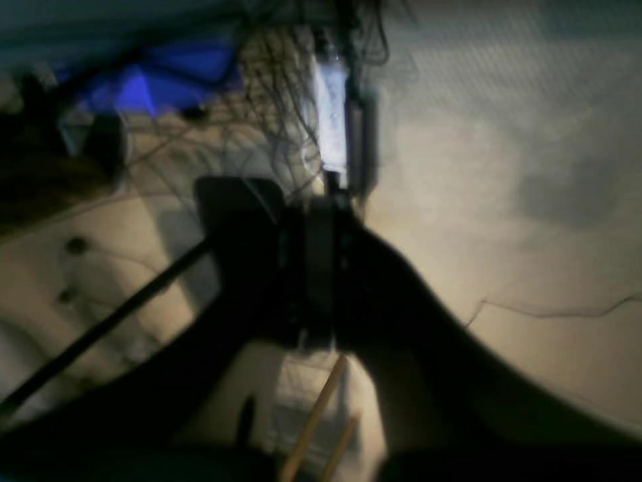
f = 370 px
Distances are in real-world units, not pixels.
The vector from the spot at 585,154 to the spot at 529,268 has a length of 5.1 centimeters.
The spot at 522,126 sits 13.0 centimeters from the camera.
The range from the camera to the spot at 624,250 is 13.7 centimeters.
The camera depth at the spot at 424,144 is 14.6 centimeters.
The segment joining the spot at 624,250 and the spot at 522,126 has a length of 6.2 centimeters.
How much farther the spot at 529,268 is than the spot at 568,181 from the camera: 2.3 centimeters.
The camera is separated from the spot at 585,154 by 12.7 centimeters.
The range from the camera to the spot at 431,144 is 14.5 centimeters.
